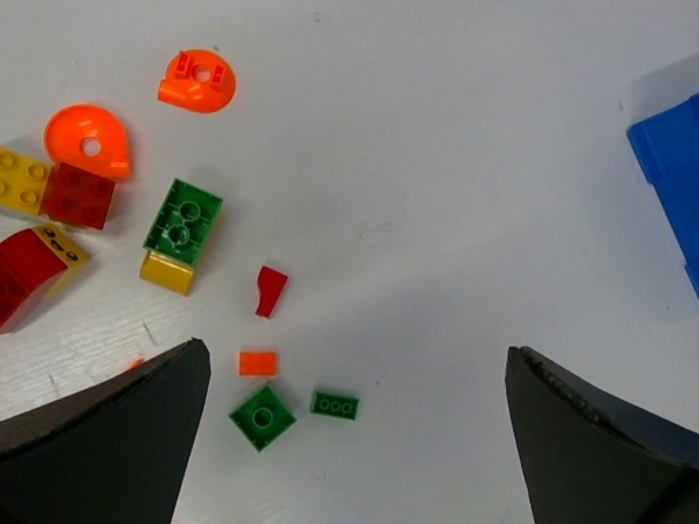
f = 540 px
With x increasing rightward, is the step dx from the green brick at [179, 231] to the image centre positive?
yes
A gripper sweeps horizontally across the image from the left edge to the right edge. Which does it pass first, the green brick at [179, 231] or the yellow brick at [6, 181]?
the yellow brick
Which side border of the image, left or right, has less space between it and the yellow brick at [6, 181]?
left
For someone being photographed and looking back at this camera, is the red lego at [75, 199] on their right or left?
right
